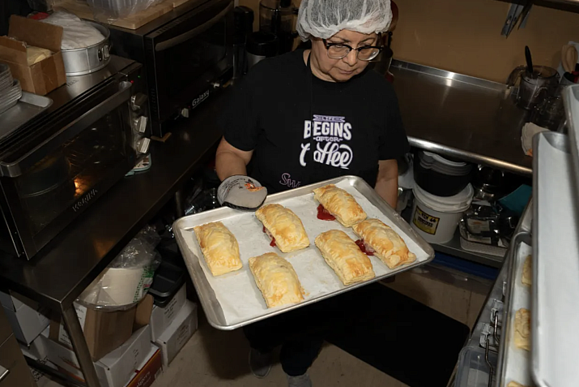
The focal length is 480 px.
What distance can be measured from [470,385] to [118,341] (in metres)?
1.33

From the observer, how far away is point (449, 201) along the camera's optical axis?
263 cm

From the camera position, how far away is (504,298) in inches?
48.0

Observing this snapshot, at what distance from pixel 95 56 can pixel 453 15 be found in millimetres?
1862

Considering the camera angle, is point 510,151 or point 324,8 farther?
point 510,151

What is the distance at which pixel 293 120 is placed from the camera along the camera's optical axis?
166cm

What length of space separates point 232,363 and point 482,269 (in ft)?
5.06

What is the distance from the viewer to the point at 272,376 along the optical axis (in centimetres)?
231

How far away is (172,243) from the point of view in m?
2.24

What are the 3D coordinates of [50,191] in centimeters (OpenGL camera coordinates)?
(-76, 0, -154)

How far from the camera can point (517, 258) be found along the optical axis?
1.25 m

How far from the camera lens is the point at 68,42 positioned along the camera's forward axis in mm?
1582

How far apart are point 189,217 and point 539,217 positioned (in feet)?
3.42

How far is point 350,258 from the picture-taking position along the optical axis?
1416 mm

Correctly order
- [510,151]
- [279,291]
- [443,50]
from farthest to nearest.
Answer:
[443,50] → [510,151] → [279,291]

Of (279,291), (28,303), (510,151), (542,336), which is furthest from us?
(510,151)

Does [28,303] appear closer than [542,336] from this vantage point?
No

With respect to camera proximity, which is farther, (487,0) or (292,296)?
(487,0)

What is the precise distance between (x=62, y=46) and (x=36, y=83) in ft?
0.57

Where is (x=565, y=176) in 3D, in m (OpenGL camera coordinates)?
(0.60, 0.04, -1.05)

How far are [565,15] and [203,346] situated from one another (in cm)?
245

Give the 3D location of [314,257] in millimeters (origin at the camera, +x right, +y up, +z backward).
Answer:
(79, -201, -1516)

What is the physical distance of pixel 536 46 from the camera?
254cm
